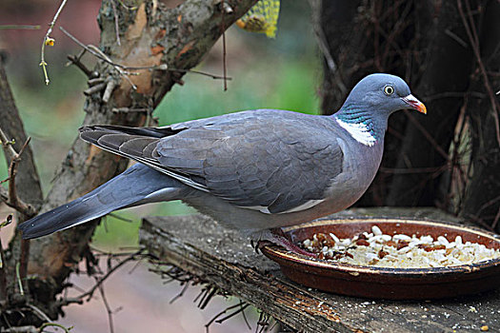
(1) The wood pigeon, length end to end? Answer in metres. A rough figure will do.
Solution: 0.39
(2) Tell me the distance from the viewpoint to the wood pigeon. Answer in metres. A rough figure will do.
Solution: 0.83
